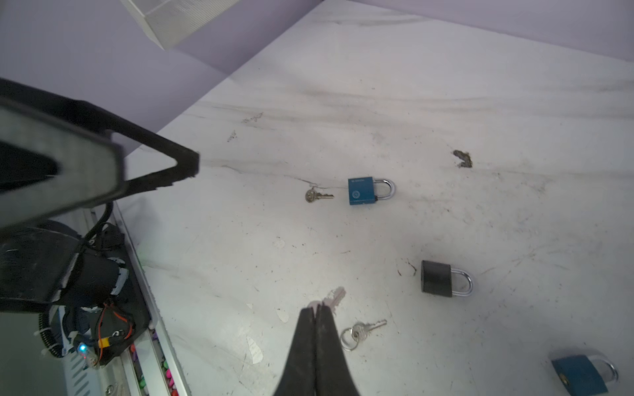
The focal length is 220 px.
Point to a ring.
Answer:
(355, 327)

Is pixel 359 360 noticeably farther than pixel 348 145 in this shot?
No

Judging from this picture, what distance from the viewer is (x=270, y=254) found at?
30.7 centimetres

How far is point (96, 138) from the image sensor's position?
0.230ft

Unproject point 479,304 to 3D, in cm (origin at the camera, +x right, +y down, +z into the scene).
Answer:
(17.4, 11.1, 23.1)

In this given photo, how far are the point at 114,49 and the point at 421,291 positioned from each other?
63.4 centimetres

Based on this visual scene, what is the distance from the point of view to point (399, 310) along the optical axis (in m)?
0.24

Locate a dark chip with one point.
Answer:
[463, 158]

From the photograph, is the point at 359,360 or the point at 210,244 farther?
the point at 210,244

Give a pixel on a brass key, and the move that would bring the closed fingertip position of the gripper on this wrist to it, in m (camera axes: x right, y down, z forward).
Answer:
(317, 196), offset (0.007, -0.044, 0.238)

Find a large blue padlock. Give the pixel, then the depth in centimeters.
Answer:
[361, 191], 30.6 centimeters

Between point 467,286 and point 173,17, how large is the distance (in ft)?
1.74

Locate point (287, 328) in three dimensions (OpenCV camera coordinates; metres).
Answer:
(-0.030, 0.150, 0.260)

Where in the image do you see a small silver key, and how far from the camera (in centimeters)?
(334, 296), 26.5 centimeters

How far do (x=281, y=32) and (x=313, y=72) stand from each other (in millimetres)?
218

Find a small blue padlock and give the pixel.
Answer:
[579,376]

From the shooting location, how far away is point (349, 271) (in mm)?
275

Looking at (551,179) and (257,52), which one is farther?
(257,52)

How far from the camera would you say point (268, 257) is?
1.002 ft

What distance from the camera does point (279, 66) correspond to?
52.0 centimetres

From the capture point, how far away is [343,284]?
0.881 ft

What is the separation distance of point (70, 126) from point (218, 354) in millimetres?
281

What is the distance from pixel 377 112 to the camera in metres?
0.39
